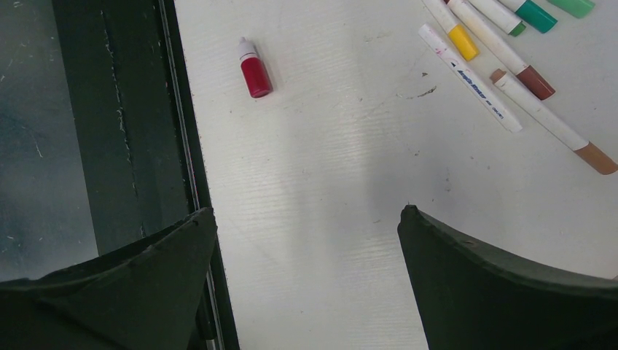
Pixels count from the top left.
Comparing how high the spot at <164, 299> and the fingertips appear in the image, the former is lower.
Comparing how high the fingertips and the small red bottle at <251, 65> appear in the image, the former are lower.
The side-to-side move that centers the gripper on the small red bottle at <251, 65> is 0.05 m to the left.
